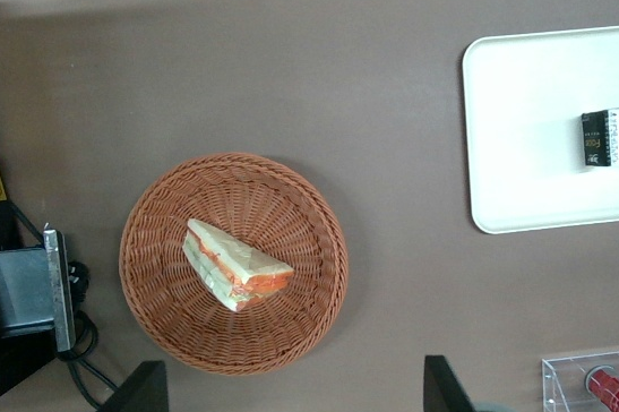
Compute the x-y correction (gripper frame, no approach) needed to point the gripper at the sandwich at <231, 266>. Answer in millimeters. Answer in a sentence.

The in-plane displacement from the gripper axis to the sandwich at <231, 266> amounts to 130 millimeters left and 61 millimeters down.

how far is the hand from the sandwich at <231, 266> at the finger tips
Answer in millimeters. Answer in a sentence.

From the fingertips, the distance to the sandwich at <231, 266> comes to 366 millimeters.

